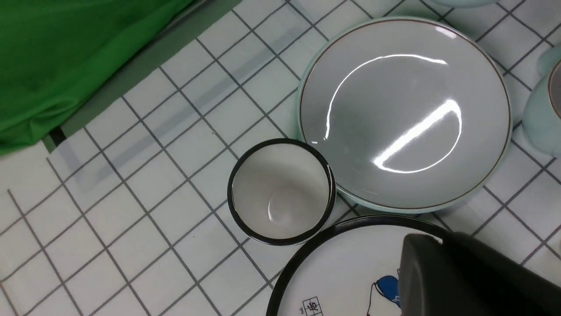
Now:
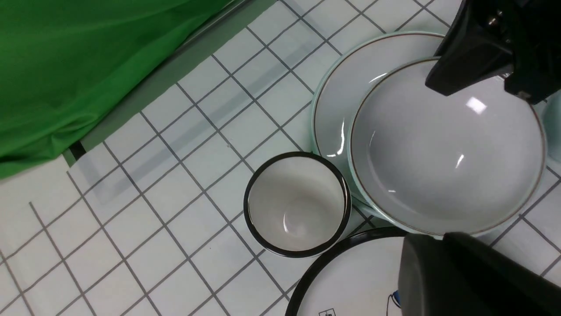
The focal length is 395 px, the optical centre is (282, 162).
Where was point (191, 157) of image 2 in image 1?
[174, 144]
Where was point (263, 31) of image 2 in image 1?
[249, 14]
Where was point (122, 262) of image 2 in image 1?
[104, 251]
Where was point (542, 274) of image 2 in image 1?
[523, 263]
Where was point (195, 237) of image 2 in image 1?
[178, 226]
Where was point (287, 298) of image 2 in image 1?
[271, 287]
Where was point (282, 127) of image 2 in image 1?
[268, 114]
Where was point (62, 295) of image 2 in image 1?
[42, 284]
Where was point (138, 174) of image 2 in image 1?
[120, 161]
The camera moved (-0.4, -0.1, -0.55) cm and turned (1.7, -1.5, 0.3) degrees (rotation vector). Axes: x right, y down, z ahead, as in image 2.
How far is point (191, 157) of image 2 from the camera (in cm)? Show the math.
In image 1: (174, 144)
Lens distortion: small
With the camera's turn undone = (174, 144) rotated by (-1.7, 1.5, -0.3) degrees = (185, 156)
Parallax in x = 185 − 191 = -6 px, too small to triangulate
Depth ≈ 38.4 cm
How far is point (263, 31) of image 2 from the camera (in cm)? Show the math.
In image 1: (249, 14)
Lens distortion: small
With the camera's turn undone = (249, 14) rotated by (-1.7, 1.5, -0.3) degrees = (259, 28)
Parallax in x = 259 − 263 = -4 px, too small to triangulate
Depth ≈ 41.4 cm
